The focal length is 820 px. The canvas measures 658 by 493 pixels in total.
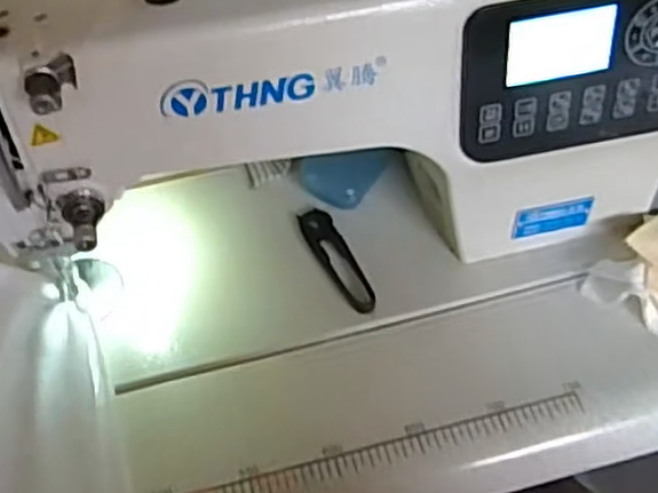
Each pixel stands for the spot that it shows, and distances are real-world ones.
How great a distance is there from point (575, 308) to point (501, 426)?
10.1 cm

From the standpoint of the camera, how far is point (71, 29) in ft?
1.317

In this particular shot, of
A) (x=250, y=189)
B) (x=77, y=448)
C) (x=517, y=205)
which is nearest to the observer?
(x=77, y=448)

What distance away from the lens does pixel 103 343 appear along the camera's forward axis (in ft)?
1.838

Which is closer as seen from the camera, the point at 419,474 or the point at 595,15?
the point at 595,15

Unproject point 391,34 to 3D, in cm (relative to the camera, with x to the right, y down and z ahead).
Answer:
(3.3, -11.3, 42.6)

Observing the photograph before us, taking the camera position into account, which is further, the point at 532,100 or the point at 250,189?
the point at 250,189

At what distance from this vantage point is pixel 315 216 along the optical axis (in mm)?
616

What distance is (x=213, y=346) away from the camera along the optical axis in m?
0.568

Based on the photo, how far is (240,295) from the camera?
584mm

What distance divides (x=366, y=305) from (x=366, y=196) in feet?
0.353

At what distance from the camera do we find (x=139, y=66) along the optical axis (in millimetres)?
400

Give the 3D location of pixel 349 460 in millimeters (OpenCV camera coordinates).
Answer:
(11, 125, 499)

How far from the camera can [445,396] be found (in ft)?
1.715

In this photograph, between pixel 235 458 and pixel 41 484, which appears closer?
pixel 41 484

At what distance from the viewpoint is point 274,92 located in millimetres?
433

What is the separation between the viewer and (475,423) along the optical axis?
511 mm

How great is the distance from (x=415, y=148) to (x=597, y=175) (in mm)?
146

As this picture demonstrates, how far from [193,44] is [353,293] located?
224mm

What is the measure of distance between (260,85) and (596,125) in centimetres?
20.7

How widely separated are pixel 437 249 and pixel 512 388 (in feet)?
0.388

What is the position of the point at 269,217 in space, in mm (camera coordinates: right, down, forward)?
(-46, -23, 618)

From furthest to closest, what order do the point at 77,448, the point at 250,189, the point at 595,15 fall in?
the point at 250,189, the point at 77,448, the point at 595,15
